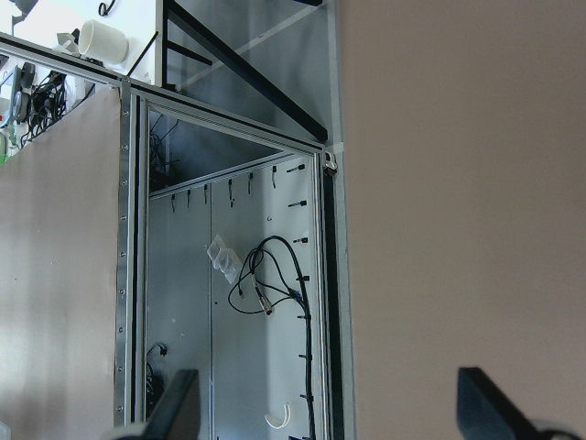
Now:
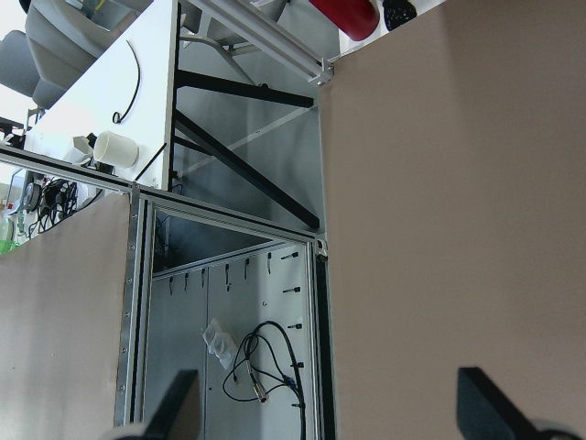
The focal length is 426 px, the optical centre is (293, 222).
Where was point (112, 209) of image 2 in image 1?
[102, 106]
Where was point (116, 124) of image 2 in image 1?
[103, 16]
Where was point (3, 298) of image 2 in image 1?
[0, 211]
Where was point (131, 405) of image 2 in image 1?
[133, 310]
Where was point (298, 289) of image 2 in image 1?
[304, 202]
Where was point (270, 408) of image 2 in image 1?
[276, 320]
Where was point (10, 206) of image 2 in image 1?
[1, 118]
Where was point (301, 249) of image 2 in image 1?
[308, 161]
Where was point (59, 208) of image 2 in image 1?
[48, 115]
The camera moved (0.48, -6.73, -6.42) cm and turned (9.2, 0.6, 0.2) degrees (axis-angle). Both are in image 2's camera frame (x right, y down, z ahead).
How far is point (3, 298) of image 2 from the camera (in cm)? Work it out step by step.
Match in image 1: (0, 211)
Lens distortion: small
With the camera's turn undone = (0, 211) rotated by (-9.2, -0.6, -0.2) degrees = (-9, 281)
Disparity in y = 281 - 298 = -17 px
Pixels from centre = 281 - 222 = 59 px
Depth = (focal length * move down - pixels from centre * move ahead) / disparity = (426 * (-6.73) - 59 * (-6.42)) / (-17) = (-2866.98 - (-378.78)) / (-17) = -2488.2 / (-17) = 146.4 cm
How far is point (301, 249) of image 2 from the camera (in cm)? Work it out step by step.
Match in image 1: (308, 161)
Lens distortion: small
With the camera's turn undone = (308, 161) rotated by (-9.2, -0.6, -0.2) degrees = (303, 230)
Disparity in y = 230 - 249 = -19 px
Pixels from centre = 230 - 222 = 8 px
Depth = (focal length * move down - pixels from centre * move ahead) / disparity = (426 * (-6.73) - 8 * (-6.42)) / (-19) = (-2866.98 - (-51.36)) / (-19) = -2815.62 / (-19) = 148.2 cm
